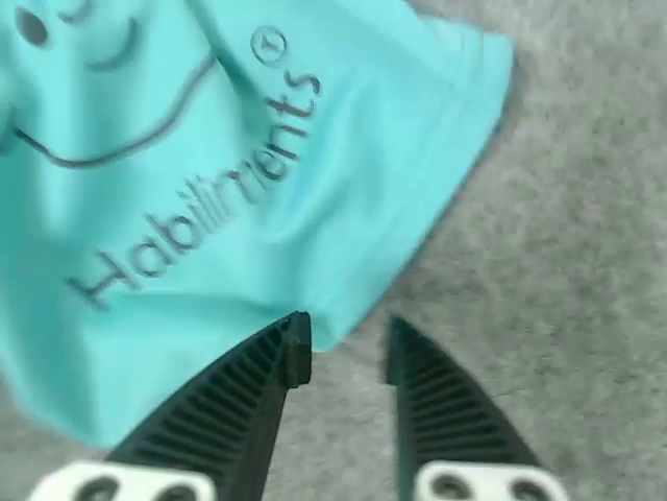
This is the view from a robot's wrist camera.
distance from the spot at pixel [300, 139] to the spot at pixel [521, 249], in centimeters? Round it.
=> Roughly 9 centimeters.
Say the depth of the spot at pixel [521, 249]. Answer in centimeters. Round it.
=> Roughly 18 centimeters.
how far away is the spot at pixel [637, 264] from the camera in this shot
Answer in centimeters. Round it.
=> Roughly 19 centimeters.
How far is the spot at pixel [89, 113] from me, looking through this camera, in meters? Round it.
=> Roughly 0.16 meters.
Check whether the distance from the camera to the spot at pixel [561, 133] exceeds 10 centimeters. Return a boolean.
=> True
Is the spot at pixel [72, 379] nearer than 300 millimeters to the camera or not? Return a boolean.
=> True
